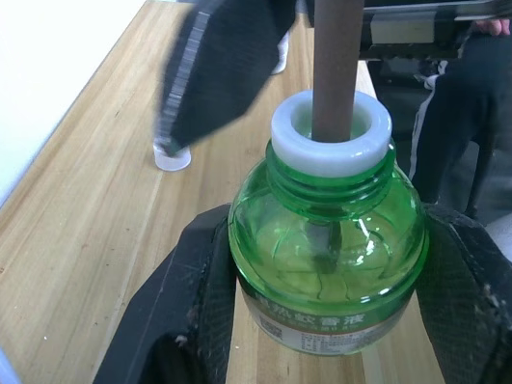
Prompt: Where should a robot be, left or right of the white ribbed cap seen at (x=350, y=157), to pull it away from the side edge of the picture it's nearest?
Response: left

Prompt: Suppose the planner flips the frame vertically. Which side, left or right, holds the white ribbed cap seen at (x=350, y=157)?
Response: right

